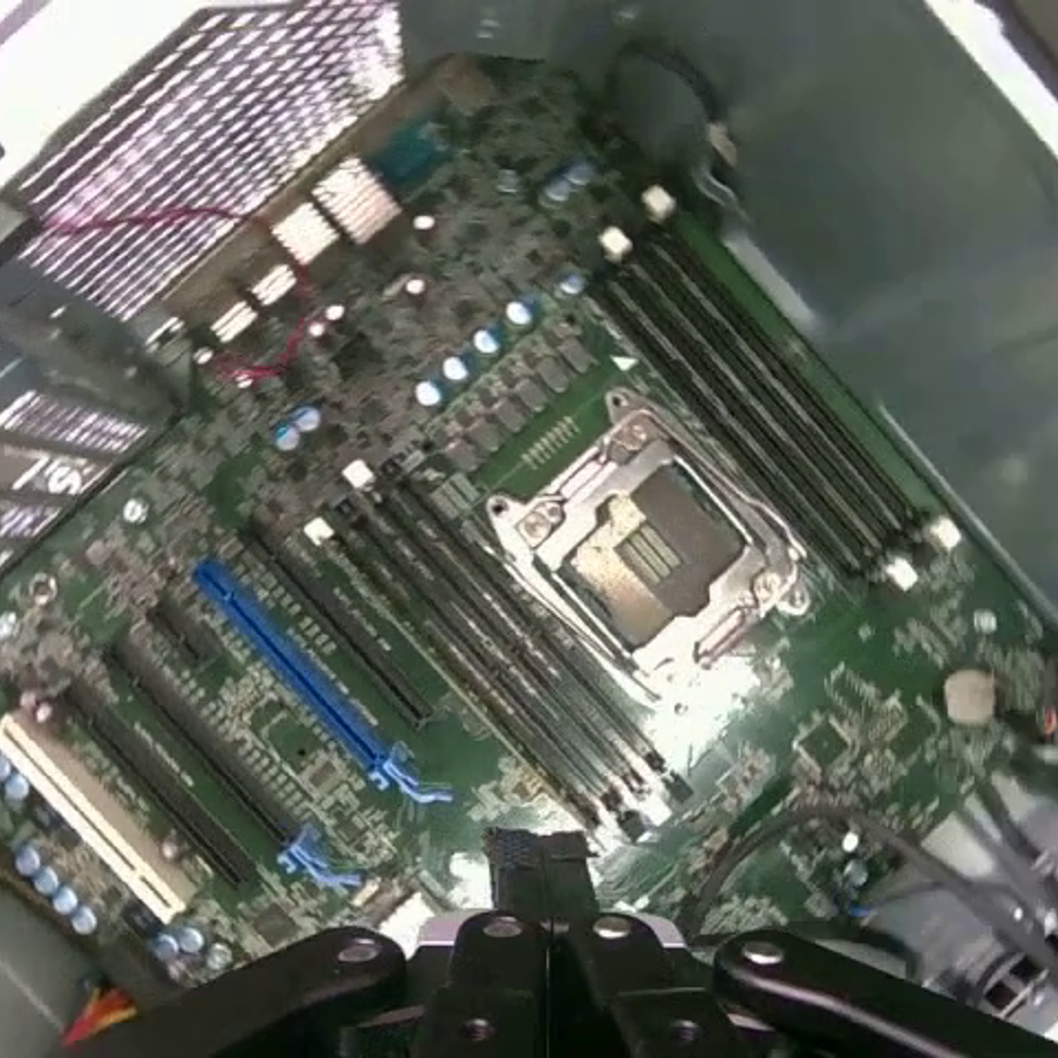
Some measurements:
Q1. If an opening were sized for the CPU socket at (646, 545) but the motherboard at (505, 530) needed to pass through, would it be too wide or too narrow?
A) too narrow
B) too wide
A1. A

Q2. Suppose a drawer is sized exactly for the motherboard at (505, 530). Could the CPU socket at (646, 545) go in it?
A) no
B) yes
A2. B

